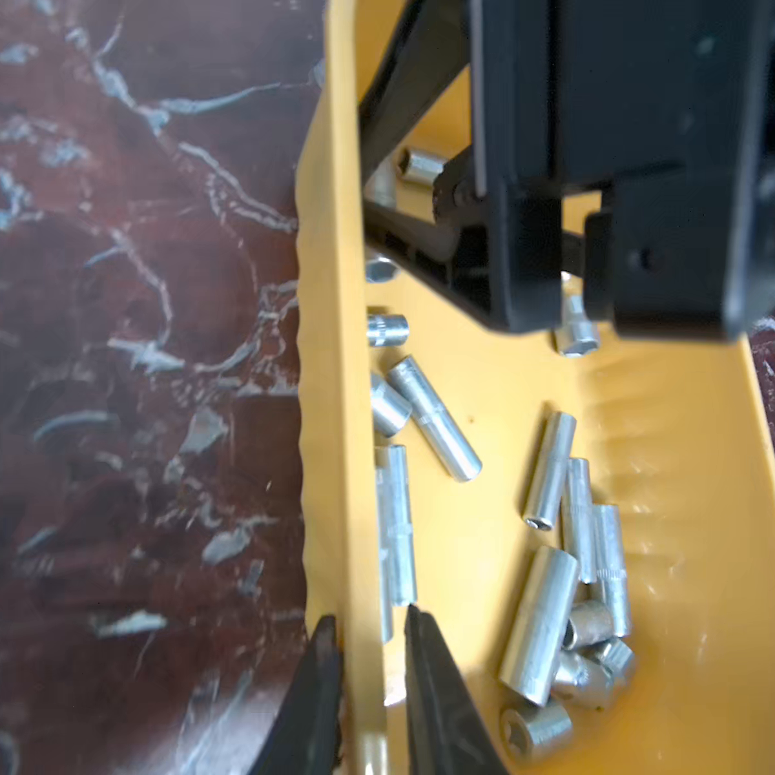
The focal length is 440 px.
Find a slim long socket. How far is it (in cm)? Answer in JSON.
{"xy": [540, 509], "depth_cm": 17.4}
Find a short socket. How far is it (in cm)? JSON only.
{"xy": [390, 407], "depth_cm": 15.0}
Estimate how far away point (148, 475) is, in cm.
12.1
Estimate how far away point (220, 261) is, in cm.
14.2
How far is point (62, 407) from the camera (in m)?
0.114
